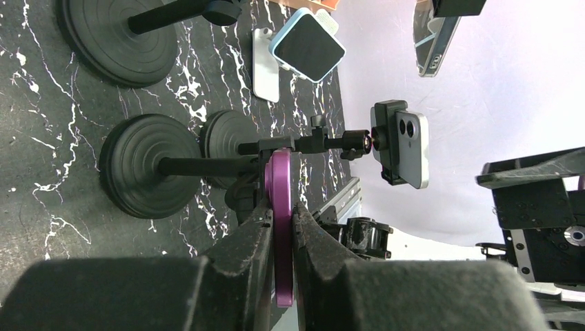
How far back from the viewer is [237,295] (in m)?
0.05

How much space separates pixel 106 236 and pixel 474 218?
31.21 inches

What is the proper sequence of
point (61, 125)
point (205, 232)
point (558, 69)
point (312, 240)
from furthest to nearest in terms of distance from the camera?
point (558, 69) > point (205, 232) > point (61, 125) > point (312, 240)

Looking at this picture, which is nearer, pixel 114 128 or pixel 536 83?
pixel 114 128

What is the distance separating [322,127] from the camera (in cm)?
34.9

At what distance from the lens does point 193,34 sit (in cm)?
37.4

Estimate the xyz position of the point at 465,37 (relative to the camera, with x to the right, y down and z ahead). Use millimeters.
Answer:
(391, -287, 647)

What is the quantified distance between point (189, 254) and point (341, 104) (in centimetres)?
57.4

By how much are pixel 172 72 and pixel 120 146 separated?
0.377ft

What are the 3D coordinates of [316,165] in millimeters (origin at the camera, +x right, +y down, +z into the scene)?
(64, -7, 661)

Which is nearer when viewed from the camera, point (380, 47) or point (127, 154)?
point (127, 154)

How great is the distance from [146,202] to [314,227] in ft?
0.83

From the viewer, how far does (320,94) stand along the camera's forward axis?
681 millimetres

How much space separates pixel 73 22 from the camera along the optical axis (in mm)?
247

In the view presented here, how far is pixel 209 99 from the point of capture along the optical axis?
1.295ft

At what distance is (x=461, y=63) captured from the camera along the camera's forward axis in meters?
0.66

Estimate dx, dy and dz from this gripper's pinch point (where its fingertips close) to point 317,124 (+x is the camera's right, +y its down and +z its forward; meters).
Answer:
(0.038, -0.068, 0.195)

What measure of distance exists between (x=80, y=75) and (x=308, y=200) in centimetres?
45.3

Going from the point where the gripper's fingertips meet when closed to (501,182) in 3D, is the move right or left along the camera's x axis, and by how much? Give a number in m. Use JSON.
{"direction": "right", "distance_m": 0.160}

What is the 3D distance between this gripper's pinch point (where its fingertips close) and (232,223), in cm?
29.7

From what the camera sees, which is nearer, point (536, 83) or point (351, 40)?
point (536, 83)

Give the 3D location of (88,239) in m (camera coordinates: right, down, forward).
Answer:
(-0.180, 0.065, 0.267)

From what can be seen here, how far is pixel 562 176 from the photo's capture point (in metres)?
0.22

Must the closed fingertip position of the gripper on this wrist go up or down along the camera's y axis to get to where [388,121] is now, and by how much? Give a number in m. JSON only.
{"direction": "up", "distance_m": 0.066}

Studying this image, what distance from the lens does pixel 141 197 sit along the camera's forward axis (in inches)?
11.74

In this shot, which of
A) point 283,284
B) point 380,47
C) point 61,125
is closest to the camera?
point 283,284

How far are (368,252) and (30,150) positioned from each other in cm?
50.0
